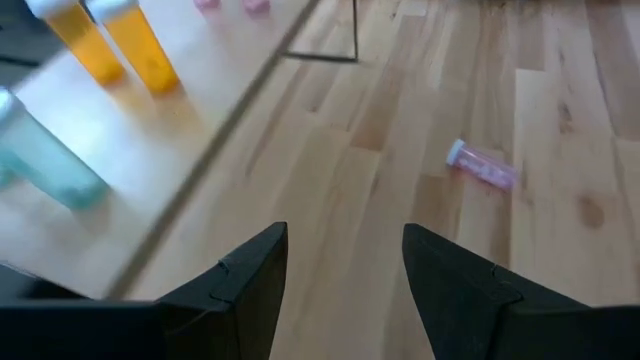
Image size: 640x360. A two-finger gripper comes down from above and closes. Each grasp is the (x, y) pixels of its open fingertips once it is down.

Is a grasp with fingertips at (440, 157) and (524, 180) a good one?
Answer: Yes

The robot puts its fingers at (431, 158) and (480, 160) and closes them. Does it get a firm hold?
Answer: No

